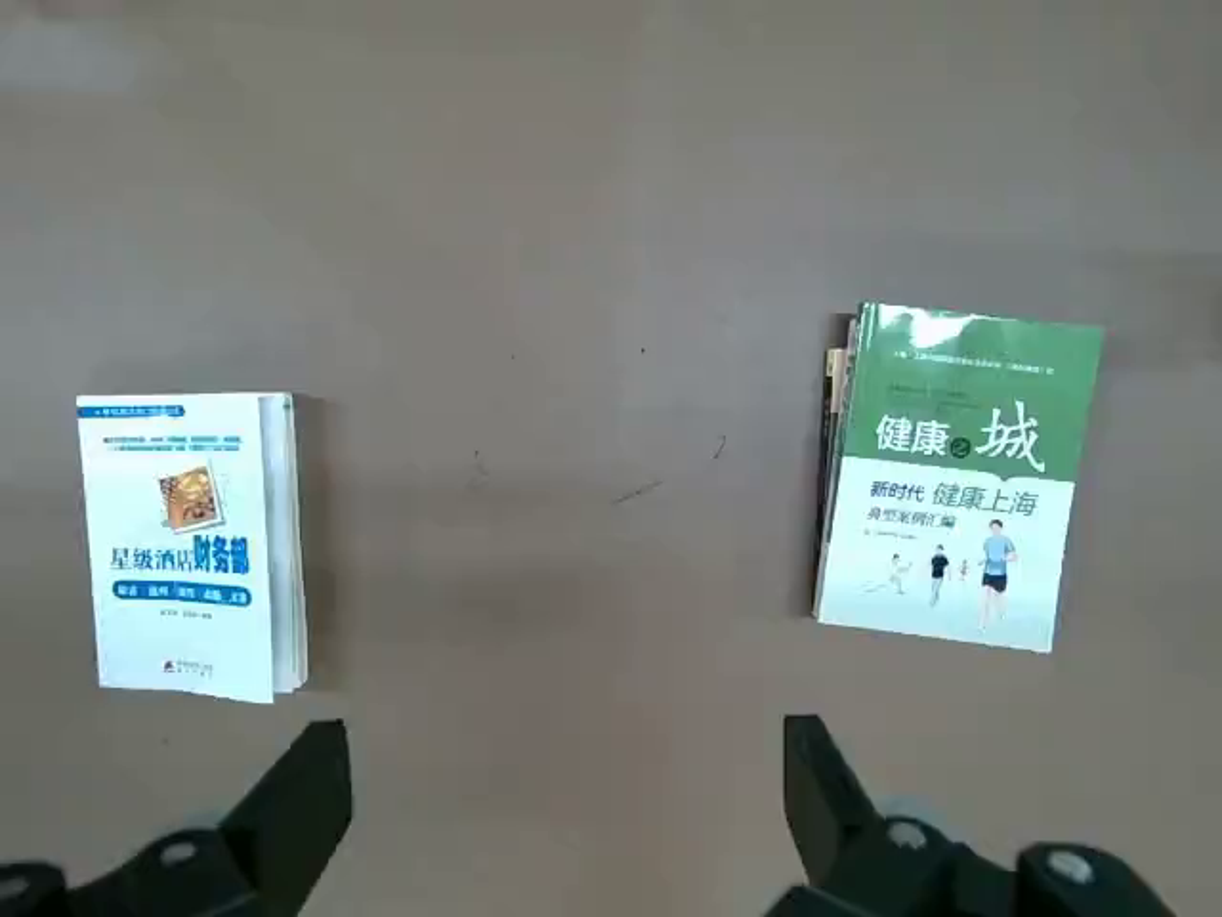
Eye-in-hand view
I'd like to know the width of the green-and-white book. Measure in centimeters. 18.1 cm
